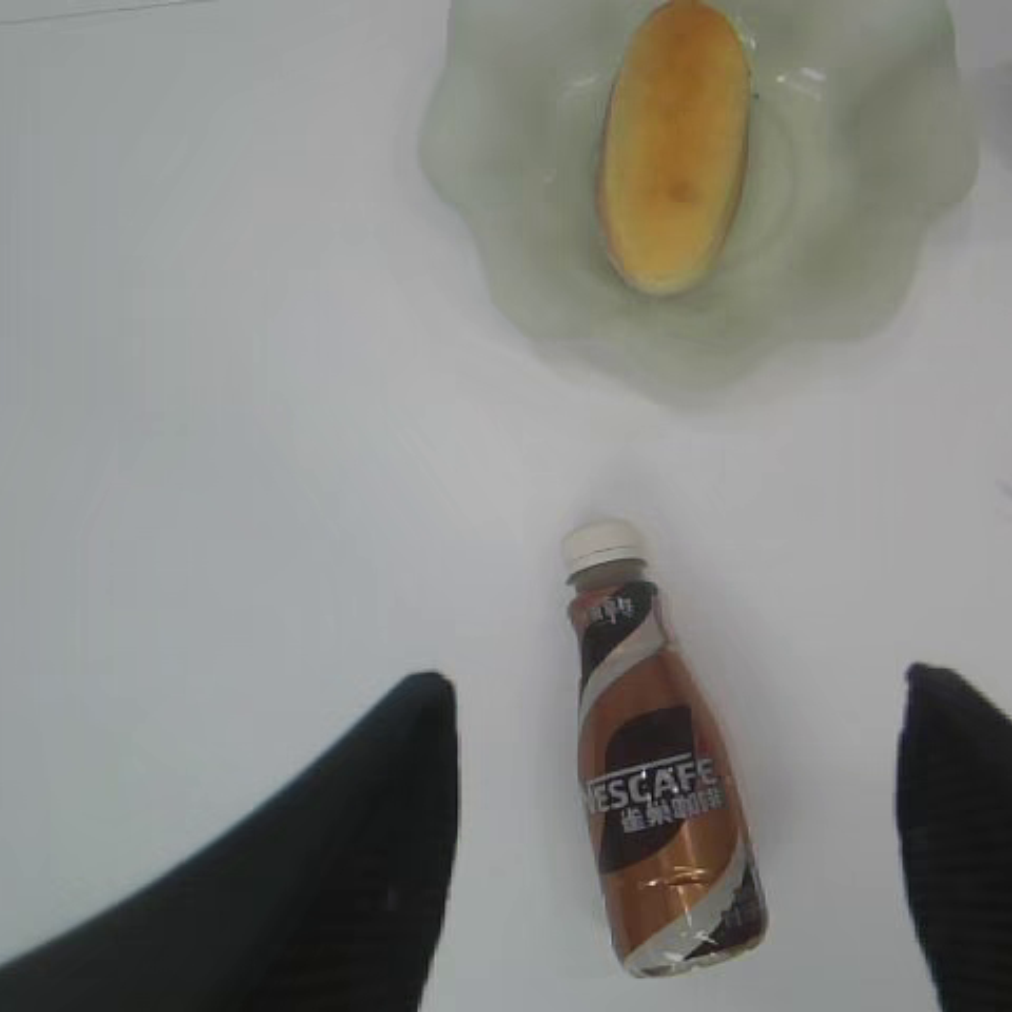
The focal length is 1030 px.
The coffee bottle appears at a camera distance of 14.6 inches.
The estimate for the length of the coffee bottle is 6.4 inches.
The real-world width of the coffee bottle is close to 2.1 inches.
